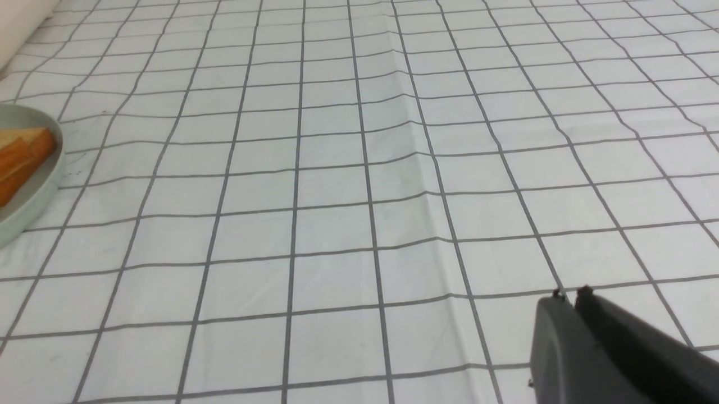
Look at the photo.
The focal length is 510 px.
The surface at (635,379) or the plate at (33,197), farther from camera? The farther one is the plate at (33,197).
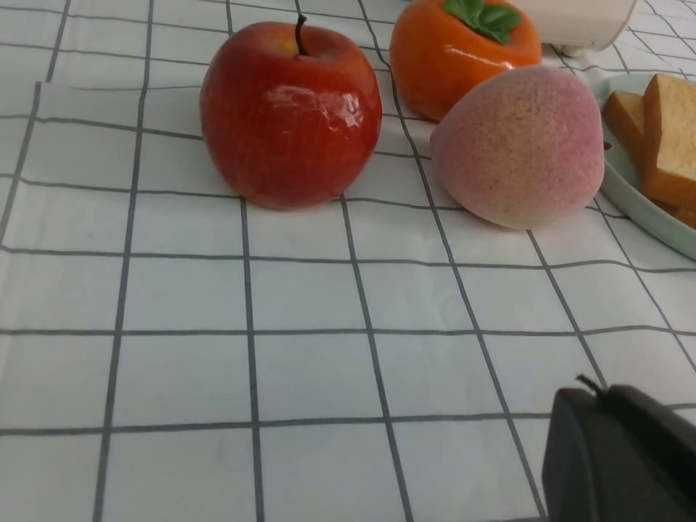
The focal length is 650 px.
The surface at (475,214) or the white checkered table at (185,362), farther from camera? The farther one is the surface at (475,214).
